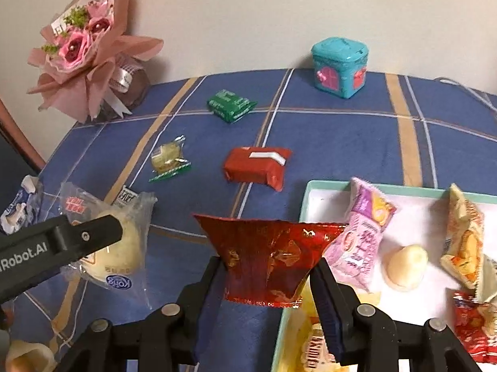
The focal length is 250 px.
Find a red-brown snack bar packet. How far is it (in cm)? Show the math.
Position in the image: (246, 164)
Opposite edges: (227, 158), (284, 170)
Span in the image = √((284 − 227)² + (170 − 158)²) = 58 px
Real span ≈ 7.5 cm
Depth = focal length × real span / span in the image = 250 × 7.5 / 58 = 32.3 cm
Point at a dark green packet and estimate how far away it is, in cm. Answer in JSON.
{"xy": [225, 104], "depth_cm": 38.5}
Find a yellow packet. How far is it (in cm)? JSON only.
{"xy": [460, 260], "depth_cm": 17.2}
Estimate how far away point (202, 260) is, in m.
0.268
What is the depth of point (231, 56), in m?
0.479
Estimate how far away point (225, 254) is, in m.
0.110
